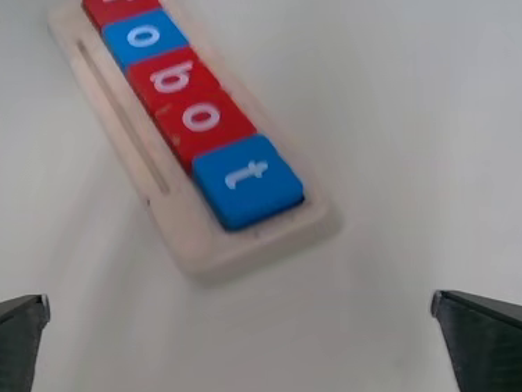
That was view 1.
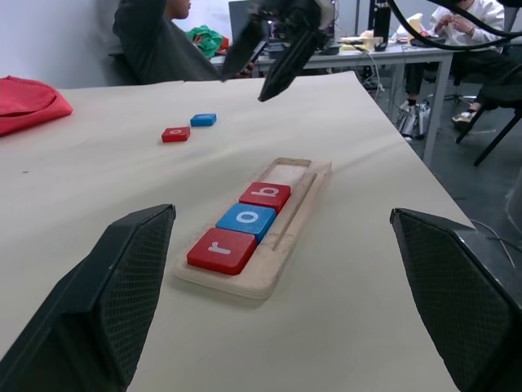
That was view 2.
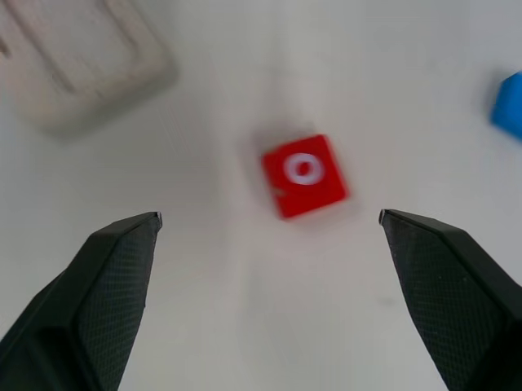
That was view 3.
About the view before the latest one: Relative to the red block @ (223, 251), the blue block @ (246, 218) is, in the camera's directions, 12 millimetres right, 17 millimetres up and 30 millimetres forward.
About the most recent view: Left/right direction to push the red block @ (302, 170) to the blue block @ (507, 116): right.
